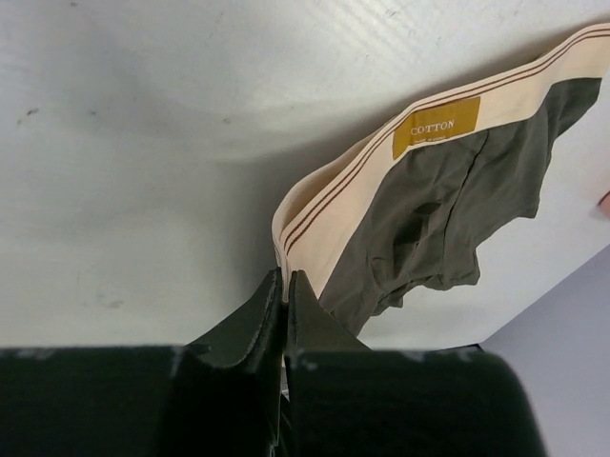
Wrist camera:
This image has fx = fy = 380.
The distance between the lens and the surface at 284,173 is 20.5 centimetres.
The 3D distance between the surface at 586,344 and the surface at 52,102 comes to 93.9 centimetres.
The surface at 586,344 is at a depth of 73.9 centimetres.
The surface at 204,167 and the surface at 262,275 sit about 10.9 centimetres from each other.
